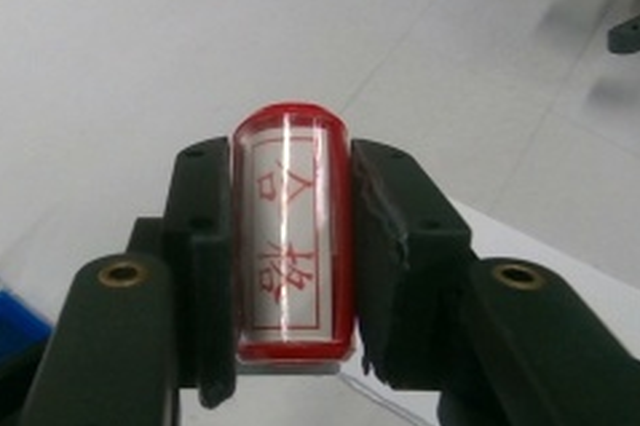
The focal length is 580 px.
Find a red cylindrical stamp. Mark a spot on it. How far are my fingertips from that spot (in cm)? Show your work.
Where the fingertips would meet: pixel (274, 218), depth ≈ 10.8 cm
Red cylindrical stamp: pixel (290, 140), depth ≈ 10.6 cm
Ahead = object depth - fingertip depth = 10.6 - 10.8 = -0.2 cm
Right of the fingertips ≈ 0.3 cm
Down from the fingertips ≈ -1.4 cm
Total distance = √(ahead² + right² + down²) = √((-0.2)² + 0.3² + (-1.4)²) = 1.4 cm
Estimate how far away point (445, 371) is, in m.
0.087
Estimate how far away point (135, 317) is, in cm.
7.1
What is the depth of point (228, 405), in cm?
23.3
